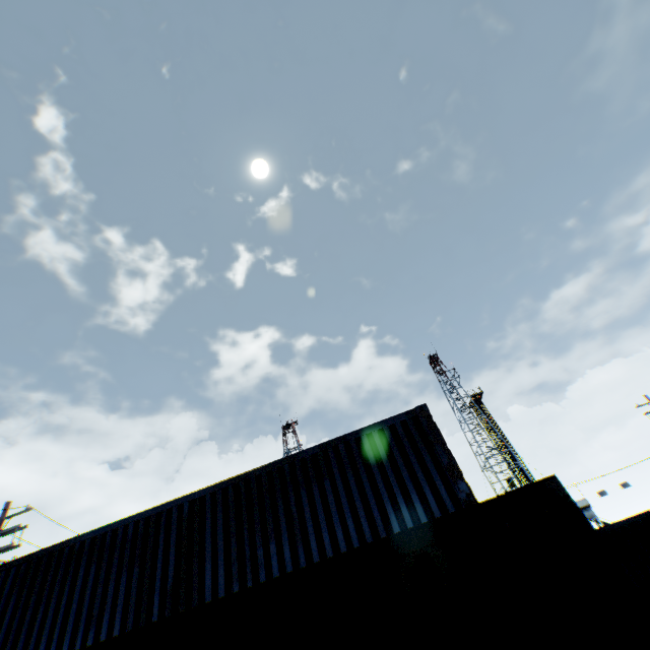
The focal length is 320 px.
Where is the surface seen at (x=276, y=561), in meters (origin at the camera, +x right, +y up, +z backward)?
(-1.02, -4.98, -6.85)

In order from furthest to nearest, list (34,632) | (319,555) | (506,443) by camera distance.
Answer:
(506,443), (34,632), (319,555)

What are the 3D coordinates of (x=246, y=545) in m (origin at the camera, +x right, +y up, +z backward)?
(-1.74, -4.89, -7.19)

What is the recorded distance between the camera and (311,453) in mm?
8102

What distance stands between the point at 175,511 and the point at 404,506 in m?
5.62

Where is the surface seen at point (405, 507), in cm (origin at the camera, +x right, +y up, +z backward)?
(170, -384, -684)

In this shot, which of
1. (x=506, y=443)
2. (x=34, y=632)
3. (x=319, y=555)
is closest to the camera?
(x=319, y=555)

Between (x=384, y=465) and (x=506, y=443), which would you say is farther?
(x=506, y=443)

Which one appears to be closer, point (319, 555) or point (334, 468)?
point (319, 555)

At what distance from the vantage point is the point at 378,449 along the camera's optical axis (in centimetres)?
775

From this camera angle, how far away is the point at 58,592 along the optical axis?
7.62m

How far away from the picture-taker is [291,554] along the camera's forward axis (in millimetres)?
6871

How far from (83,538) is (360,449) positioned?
741 centimetres

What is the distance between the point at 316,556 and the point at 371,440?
8.71ft

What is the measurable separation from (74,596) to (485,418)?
54.2 m

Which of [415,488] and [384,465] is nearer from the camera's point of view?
[415,488]

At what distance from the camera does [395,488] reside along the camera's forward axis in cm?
712

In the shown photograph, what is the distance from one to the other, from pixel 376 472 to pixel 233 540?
11.7 ft

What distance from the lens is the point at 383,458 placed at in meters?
7.58

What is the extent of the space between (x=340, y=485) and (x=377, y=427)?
1.61m

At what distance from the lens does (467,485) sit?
265 inches

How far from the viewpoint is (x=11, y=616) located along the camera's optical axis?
7570 millimetres

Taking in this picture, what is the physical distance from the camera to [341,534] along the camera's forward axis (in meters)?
6.84
